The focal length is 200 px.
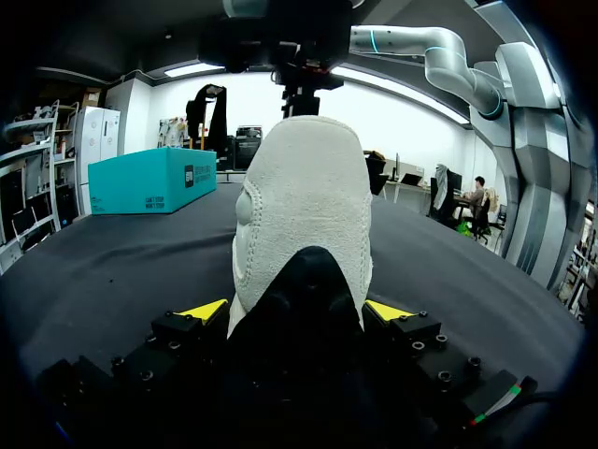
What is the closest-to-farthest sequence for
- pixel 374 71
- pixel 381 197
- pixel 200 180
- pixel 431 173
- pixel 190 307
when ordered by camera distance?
pixel 190 307 < pixel 200 180 < pixel 381 197 < pixel 374 71 < pixel 431 173

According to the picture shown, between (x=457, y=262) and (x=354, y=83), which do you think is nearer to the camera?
(x=457, y=262)

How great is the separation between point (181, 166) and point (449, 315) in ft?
1.727

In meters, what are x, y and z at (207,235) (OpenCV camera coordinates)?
(-0.129, 0.009, 0.264)

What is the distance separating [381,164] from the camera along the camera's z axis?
1911mm

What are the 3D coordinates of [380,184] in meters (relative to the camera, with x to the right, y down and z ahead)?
(0.923, -0.492, 2.021)

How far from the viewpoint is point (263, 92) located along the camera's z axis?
2621 millimetres

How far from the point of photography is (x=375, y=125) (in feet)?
9.679

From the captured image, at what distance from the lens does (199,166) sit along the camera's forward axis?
0.493 metres

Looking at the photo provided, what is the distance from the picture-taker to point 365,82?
2.559 meters

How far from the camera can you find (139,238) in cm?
22.4

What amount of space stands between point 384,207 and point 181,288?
56.2 centimetres

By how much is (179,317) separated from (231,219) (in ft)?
0.961

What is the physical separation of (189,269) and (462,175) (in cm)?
538.6

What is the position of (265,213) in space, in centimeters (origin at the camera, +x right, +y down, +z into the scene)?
(-1.2, -0.6, 7.5)

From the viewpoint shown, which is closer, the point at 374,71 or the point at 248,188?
the point at 248,188

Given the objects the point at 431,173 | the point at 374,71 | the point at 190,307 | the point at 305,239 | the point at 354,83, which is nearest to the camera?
the point at 305,239

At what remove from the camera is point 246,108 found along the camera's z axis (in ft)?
8.818

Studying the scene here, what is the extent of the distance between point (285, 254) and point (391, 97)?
4039 mm

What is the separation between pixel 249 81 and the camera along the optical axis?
2.527m

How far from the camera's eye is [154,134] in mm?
2591

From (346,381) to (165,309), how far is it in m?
0.133
